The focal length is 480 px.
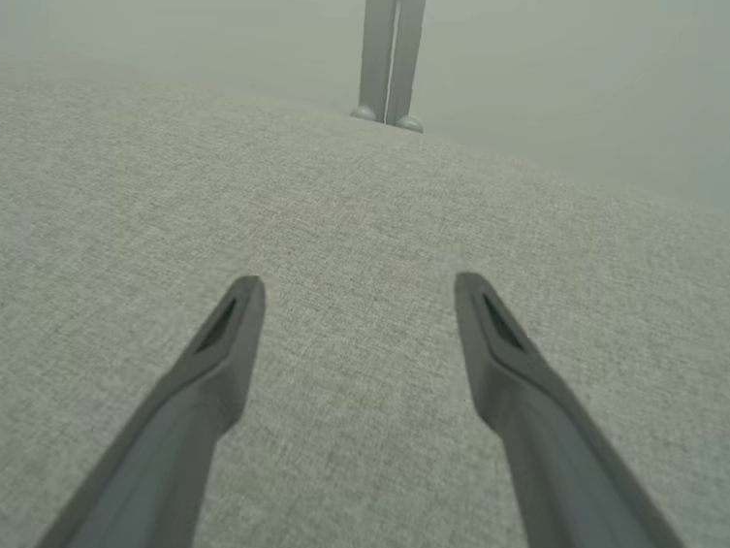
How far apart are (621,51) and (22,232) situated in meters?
0.582

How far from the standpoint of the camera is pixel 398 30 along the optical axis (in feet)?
1.922

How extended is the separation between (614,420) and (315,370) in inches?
3.59

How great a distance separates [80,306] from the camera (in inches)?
6.25

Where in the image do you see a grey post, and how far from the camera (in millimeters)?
[384,19], 584 millimeters

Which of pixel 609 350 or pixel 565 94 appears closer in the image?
pixel 609 350

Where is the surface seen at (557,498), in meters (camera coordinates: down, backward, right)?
(0.029, -0.064, 0.025)

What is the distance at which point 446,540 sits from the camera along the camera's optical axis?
0.118 meters

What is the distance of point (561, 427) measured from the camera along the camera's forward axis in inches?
2.82

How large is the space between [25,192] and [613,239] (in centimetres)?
27.2

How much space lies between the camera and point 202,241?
0.190 meters

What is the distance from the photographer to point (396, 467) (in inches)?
5.12

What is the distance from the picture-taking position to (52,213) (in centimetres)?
19.6

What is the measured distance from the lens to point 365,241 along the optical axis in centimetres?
20.1

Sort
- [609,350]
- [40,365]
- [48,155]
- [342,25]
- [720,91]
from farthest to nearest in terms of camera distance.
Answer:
1. [342,25]
2. [720,91]
3. [48,155]
4. [609,350]
5. [40,365]

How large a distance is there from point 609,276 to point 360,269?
4.10 inches

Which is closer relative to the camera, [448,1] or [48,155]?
[48,155]

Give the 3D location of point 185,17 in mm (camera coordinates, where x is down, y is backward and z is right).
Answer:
(-381, -677, -267)
